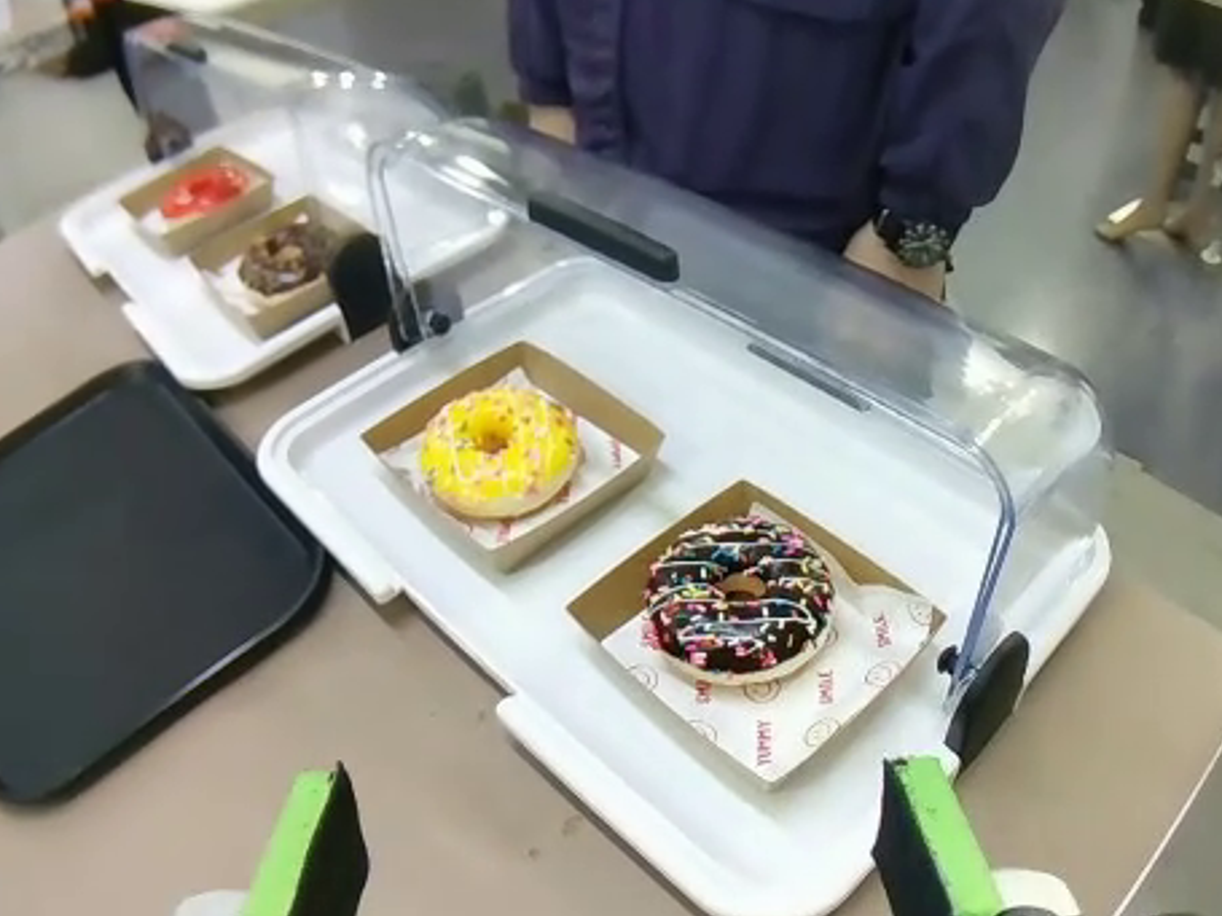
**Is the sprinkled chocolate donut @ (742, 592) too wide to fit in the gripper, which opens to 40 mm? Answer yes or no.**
yes

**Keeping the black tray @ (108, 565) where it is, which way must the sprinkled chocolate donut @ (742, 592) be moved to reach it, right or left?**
left

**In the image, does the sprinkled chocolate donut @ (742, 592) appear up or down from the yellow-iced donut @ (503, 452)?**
down

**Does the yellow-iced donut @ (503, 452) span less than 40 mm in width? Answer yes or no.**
no

